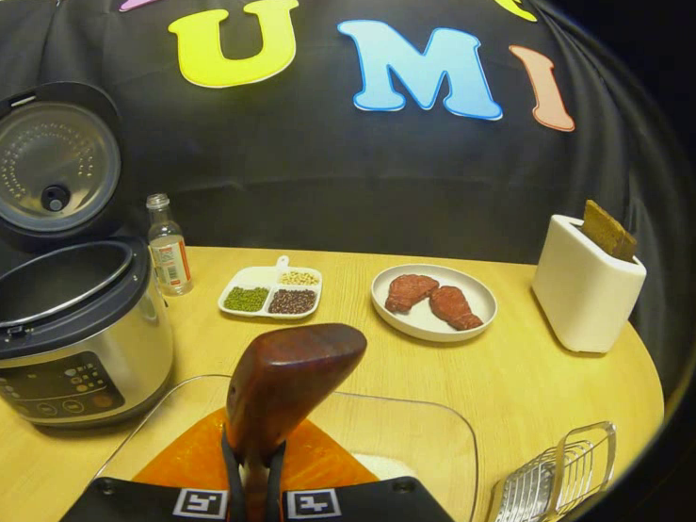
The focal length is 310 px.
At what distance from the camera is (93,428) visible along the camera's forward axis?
183 mm

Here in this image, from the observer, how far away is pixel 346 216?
28.58 inches

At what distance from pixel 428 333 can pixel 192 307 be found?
1.211ft

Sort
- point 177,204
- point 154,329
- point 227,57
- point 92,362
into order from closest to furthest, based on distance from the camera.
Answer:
point 92,362 < point 154,329 < point 227,57 < point 177,204

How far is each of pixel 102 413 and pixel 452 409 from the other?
35.5cm

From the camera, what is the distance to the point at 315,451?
94 millimetres

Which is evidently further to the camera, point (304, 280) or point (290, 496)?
point (304, 280)

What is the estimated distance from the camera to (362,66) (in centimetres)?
57.2

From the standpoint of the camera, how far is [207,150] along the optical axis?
639mm

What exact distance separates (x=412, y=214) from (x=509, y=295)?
31.9 cm

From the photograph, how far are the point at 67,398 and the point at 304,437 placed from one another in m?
0.22

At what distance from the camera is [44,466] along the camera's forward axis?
0.359 ft

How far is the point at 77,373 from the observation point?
14.5cm

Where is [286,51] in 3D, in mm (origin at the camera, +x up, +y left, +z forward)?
(553, 88, 538)

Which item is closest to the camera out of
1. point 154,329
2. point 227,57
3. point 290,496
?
point 290,496

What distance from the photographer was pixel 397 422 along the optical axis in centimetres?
26.9

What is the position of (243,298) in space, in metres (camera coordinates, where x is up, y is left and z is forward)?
(-0.068, 0.166, 0.464)

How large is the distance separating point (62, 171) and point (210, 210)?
0.48 metres

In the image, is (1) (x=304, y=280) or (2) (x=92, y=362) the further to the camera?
(1) (x=304, y=280)

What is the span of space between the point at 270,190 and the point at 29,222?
536 millimetres

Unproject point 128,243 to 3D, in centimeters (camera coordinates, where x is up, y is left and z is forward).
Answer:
(2.7, 24.8, 28.3)

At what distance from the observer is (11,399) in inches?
4.19

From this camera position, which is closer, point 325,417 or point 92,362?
point 92,362
